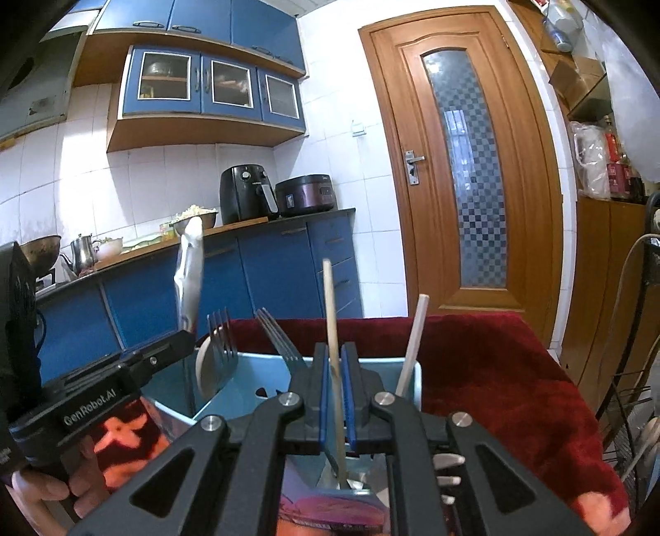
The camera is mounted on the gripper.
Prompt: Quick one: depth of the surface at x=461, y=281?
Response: Approximately 118.5 cm.

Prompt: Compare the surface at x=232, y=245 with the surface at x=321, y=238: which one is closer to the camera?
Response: Closer: the surface at x=232, y=245

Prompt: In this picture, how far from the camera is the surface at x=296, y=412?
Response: It's roughly 7.3 cm from the lens.

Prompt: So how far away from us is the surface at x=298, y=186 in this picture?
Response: Close to 120.9 cm.

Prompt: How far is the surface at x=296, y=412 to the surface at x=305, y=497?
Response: Just about 7.1 cm.

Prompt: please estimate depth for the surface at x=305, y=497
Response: Close to 9.6 cm.

